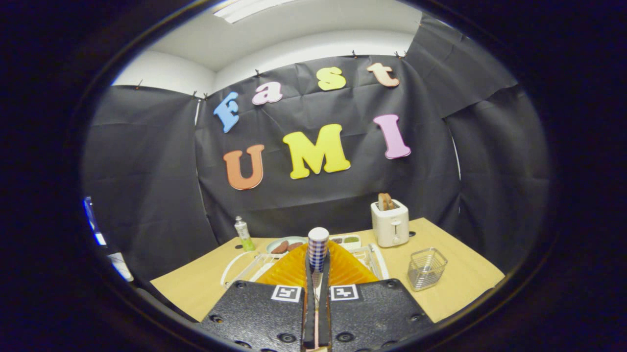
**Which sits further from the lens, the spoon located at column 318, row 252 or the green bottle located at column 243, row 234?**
The green bottle

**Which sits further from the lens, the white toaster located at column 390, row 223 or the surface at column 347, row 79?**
The surface at column 347, row 79

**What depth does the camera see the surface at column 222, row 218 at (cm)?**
97 centimetres

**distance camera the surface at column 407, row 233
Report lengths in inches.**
19 inches

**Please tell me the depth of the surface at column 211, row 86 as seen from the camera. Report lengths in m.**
1.20 metres

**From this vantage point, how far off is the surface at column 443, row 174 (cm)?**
76 centimetres

